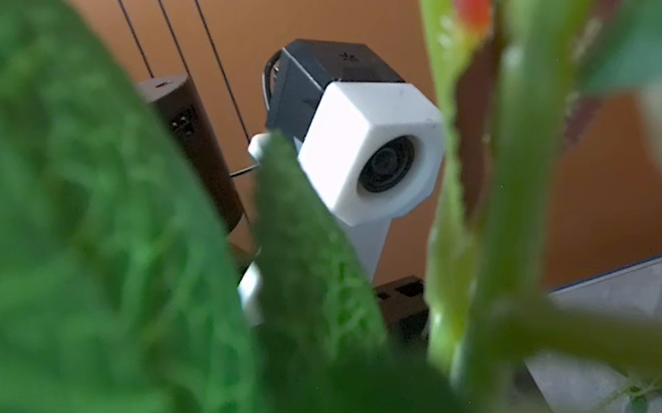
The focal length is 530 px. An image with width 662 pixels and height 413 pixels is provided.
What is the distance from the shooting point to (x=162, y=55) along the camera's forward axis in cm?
61.3

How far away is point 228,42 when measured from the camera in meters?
0.602

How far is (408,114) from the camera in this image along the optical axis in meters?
0.141

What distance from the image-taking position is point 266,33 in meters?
0.595

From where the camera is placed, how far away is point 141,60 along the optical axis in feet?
2.022

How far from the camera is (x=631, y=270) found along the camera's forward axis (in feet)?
2.181

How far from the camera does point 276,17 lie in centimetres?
58.6
